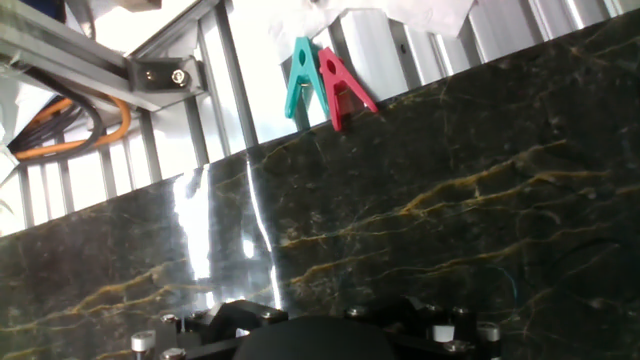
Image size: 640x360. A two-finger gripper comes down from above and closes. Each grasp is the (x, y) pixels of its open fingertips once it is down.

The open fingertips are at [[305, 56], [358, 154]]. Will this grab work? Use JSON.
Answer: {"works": false, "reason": "finger_hits_object"}

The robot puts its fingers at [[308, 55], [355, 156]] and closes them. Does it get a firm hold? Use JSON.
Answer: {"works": false, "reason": "finger_hits_object"}

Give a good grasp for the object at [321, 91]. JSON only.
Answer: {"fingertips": [[275, 81], [390, 84]]}

